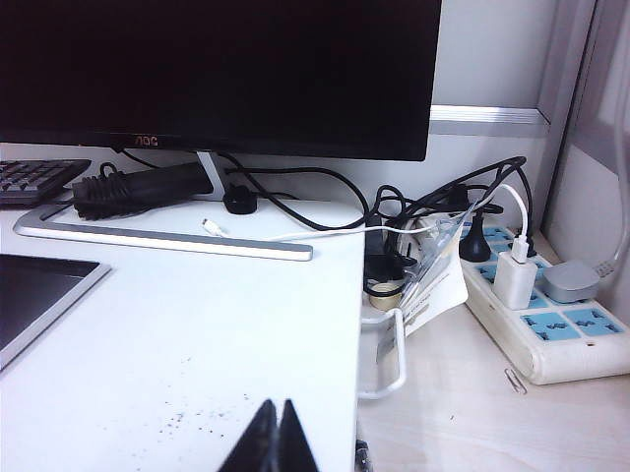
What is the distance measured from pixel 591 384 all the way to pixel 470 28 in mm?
410

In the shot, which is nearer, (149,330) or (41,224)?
(149,330)

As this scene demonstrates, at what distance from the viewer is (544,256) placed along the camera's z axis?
545mm

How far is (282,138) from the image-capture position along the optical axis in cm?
42.3

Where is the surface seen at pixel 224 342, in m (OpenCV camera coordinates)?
(-0.065, 0.074, 0.305)

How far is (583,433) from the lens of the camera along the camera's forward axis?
30.5 cm

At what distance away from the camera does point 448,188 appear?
1.925ft

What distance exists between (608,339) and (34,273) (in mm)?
463

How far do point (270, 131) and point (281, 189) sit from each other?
0.173 meters

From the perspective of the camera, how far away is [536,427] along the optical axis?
309 millimetres

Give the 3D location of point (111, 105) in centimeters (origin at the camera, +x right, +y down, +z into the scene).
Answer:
(-20.3, -12.5, 43.7)

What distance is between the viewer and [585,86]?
0.510 m

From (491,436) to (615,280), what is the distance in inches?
8.27

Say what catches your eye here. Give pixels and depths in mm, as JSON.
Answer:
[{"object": "power strip", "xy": [537, 321], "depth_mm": 366}]

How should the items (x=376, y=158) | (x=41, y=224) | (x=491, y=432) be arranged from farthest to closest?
(x=41, y=224) → (x=376, y=158) → (x=491, y=432)

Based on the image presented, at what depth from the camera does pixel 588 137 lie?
493mm

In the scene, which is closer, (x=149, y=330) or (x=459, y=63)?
(x=149, y=330)

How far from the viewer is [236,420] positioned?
0.245m
